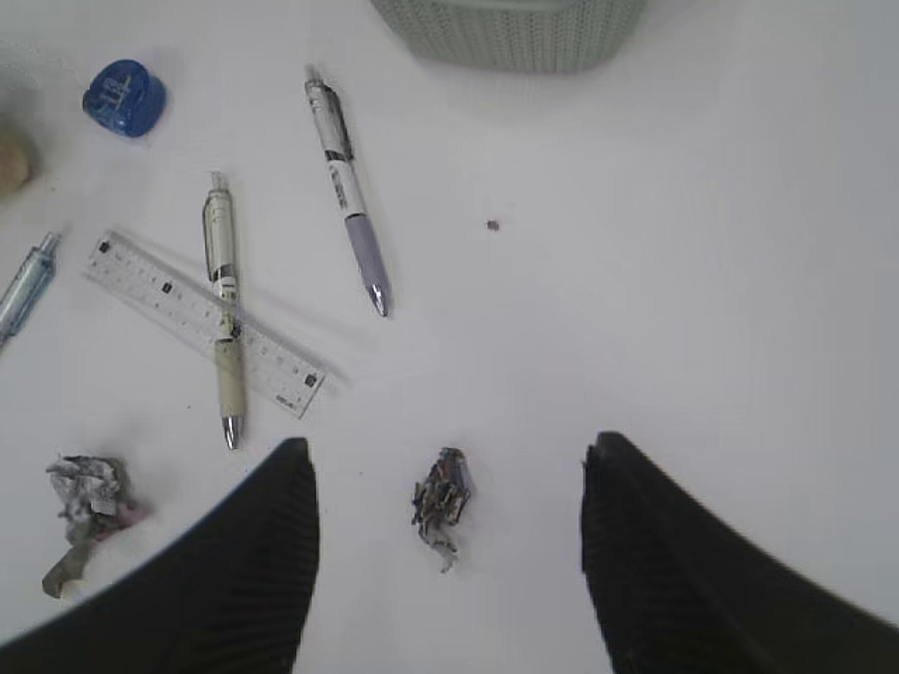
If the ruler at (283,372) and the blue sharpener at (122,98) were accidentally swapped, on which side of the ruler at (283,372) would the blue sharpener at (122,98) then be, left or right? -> right
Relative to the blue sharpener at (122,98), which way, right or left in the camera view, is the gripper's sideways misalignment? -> right
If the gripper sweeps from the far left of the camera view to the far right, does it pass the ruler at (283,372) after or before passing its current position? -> before
